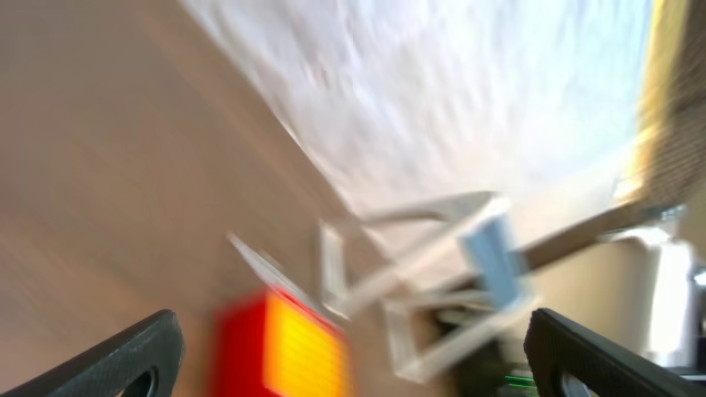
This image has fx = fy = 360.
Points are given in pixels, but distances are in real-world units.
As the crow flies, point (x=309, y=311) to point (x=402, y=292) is 669 millimetres.
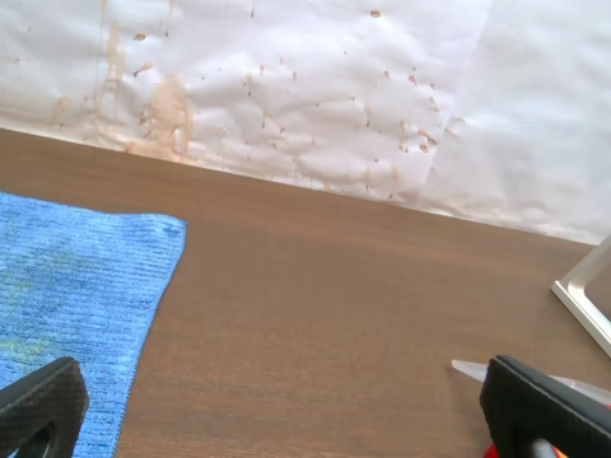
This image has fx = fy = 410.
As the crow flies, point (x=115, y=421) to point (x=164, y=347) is 67 millimetres.
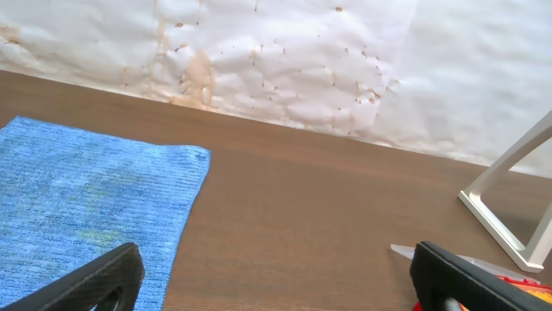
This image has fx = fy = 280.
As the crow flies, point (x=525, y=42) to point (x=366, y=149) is 381 millimetres.
